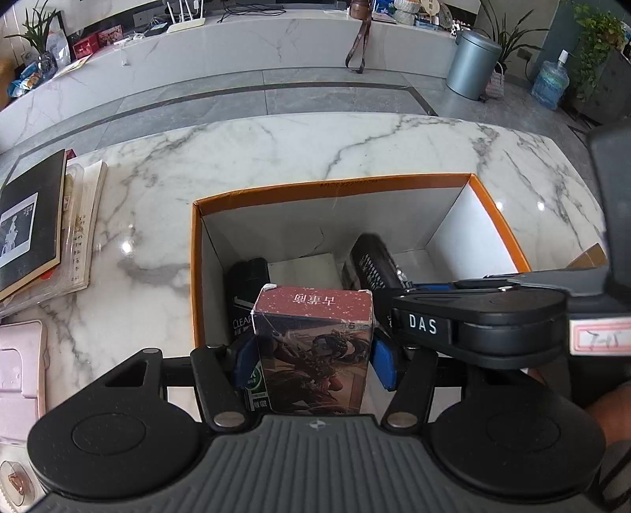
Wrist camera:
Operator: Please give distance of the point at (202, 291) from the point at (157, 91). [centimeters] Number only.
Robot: 156
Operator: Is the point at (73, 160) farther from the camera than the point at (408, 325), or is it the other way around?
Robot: point at (73, 160)
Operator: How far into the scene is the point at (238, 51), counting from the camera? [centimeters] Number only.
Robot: 116
